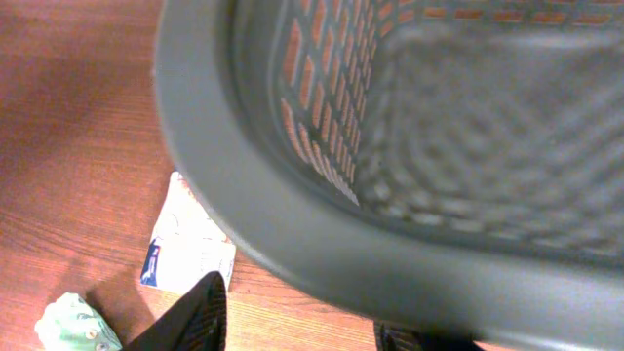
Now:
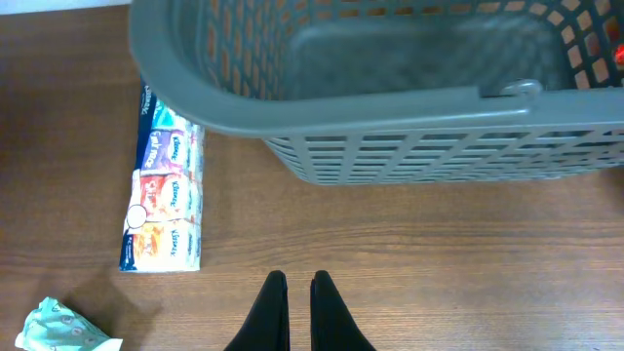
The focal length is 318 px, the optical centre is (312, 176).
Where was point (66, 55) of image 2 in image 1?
[133, 25]
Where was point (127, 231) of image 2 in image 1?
[154, 240]
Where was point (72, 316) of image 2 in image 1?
[90, 315]
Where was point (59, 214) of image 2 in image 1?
[98, 197]
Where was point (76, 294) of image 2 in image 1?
[100, 289]
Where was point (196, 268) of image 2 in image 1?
hidden
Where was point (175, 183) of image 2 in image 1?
hidden
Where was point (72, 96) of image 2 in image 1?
[131, 71]
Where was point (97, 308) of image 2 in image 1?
[117, 309]
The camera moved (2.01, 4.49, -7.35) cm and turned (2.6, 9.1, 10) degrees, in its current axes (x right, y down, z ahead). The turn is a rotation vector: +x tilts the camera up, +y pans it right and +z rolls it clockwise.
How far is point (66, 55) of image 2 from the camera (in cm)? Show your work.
Same point in image 1: (133, 25)
Lens distortion: small
With the camera's turn undone = (133, 25) rotated by (-2.6, -9.1, -10) degrees = (38, 67)
Parallax in x = 38 − 66 = -28 px
Pixels from centre = 38 − 312 = -274 px
Depth = (focal length × move right − pixels from centre × move ahead) / parallax = (318 × 2.01 − (-274) × (-7.35)) / (-28) = (639.18 − 2013.9) / (-28) = -1374.72 / (-28) = 49.1 cm
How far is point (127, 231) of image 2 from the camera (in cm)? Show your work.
Same point in image 1: (154, 240)
Lens distortion: small
With the camera's turn undone = (154, 240) rotated by (-2.6, -9.1, -10) degrees = (100, 296)
Parallax in y = 296 − 231 = 65 px
Pixels from centre = 296 − 176 = 120 px
Depth = (focal length × move down − pixels from centre × move ahead) / parallax = (318 × 4.49 − 120 × (-7.35)) / 65 = (1427.82 − (-882)) / 65 = 2309.82 / 65 = 35.5 cm
